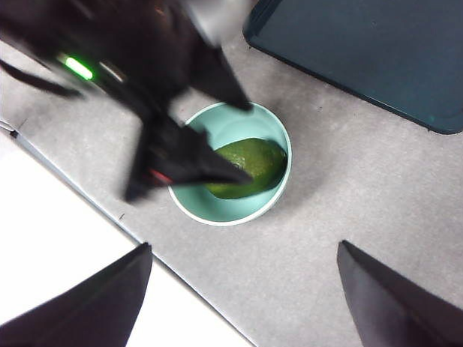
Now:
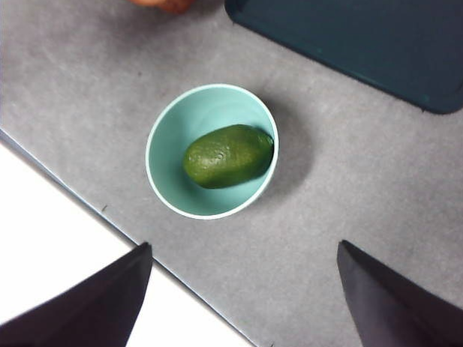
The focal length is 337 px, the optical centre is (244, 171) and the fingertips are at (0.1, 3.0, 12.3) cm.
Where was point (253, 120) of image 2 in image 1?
[267, 134]
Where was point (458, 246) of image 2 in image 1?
out of view
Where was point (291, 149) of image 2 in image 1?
[302, 163]
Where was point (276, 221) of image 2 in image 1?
[287, 232]
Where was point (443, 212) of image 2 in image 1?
[448, 227]
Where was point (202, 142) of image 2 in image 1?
[219, 153]
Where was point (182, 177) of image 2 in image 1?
[198, 187]
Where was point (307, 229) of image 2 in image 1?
[317, 241]
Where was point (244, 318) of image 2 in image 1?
[253, 327]
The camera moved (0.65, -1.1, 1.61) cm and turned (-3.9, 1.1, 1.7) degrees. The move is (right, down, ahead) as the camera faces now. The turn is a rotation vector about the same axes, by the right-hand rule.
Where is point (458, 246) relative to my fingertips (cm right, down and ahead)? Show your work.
Match in image 1: out of view, so can't triangulate
Depth ≈ 27.0 cm
Right of the camera = (x − centre x) × depth / focal length = (458 − 244) × 27.0 / 337 = 17.1 cm
Down from the camera = (y − centre y) × depth / focal length = (246 − 171) × 27.0 / 337 = 6.0 cm
Offset = (right, down, depth) − fingertips = (17.1, 6.0, 27.0) − (0.1, 3.0, 12.3) = (17.0, 3.0, 14.7) cm
Would the fingertips close on that exact spot? no
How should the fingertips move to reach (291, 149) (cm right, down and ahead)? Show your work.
Match in image 1: (302, 163)
Lens distortion: small, but the point shifts too little to triangulate reliably
Depth ≈ 32.5 cm
Right of the camera = (x − centre x) × depth / focal length = (291 − 244) × 32.5 / 337 = 4.5 cm
Down from the camera = (y − centre y) × depth / focal length = (149 − 171) × 32.5 / 337 = -2.1 cm
Offset = (right, down, depth) − fingertips = (4.5, -2.1, 32.5) − (0.1, 3.0, 12.3) = (4.4, -5.1, 20.2) cm
Would the fingertips close on that exact spot? no
